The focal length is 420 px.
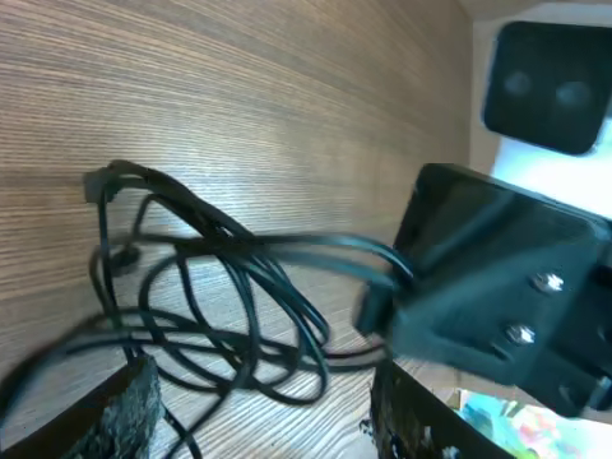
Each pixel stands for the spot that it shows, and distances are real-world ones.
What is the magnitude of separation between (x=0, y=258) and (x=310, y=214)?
263 mm

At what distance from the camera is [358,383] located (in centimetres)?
50.8

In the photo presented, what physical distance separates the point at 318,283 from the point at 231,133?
7.10 inches

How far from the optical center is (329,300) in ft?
1.43

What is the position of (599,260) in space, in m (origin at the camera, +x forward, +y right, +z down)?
(0.151, 0.102, 0.011)

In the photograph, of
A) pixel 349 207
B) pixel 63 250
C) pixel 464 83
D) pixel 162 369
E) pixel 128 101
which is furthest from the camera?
pixel 464 83

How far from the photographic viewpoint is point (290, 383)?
15.02 inches

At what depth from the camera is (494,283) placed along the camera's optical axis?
130 millimetres

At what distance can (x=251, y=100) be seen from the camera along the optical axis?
31.9 centimetres

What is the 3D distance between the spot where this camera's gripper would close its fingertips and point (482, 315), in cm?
7.7

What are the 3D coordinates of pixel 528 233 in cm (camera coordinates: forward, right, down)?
(13.7, 7.0, 0.1)

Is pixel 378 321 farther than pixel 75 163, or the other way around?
pixel 75 163

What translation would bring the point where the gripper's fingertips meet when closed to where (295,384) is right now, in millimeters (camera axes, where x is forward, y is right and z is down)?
(297, -2, 113)

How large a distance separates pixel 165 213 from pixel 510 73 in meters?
0.20

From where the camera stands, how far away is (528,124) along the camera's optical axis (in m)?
0.15

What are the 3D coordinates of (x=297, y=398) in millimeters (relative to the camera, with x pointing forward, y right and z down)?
(396, -9, 162)

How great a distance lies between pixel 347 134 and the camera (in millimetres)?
449

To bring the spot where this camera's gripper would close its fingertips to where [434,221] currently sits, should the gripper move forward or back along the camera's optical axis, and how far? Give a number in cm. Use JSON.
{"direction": "forward", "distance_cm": 5.2}

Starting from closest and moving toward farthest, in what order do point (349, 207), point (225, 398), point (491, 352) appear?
point (491, 352) < point (225, 398) < point (349, 207)

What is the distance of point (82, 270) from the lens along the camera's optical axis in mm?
213

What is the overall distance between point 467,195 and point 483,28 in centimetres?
85.0

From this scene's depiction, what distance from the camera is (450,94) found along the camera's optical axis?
2.478 feet

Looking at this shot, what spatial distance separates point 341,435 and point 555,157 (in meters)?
0.42

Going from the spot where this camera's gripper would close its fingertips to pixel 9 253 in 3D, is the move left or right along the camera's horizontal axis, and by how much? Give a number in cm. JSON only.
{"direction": "left", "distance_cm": 13.1}

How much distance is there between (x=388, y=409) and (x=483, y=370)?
0.08m

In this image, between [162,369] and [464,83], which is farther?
[464,83]

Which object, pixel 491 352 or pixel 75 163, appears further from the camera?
pixel 75 163
